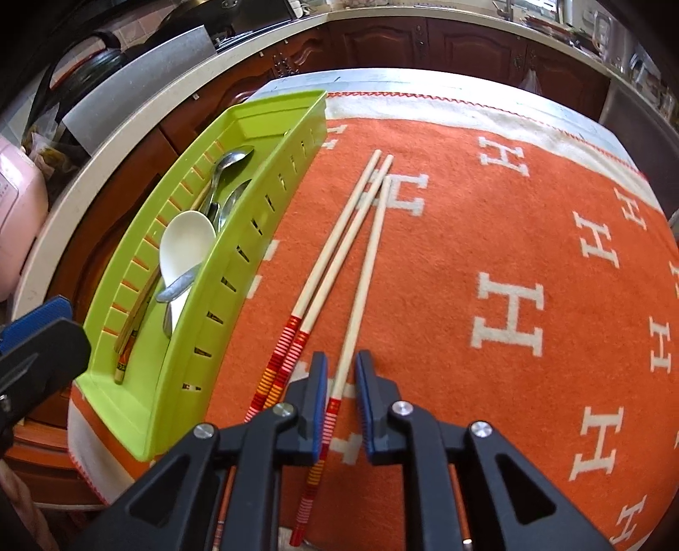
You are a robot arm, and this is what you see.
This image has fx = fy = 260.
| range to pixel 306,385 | 9 centimetres |
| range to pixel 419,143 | 19 centimetres |
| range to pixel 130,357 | 15 centimetres |
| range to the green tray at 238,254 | 14 centimetres |
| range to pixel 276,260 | 16 centimetres |
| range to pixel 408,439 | 7 centimetres |
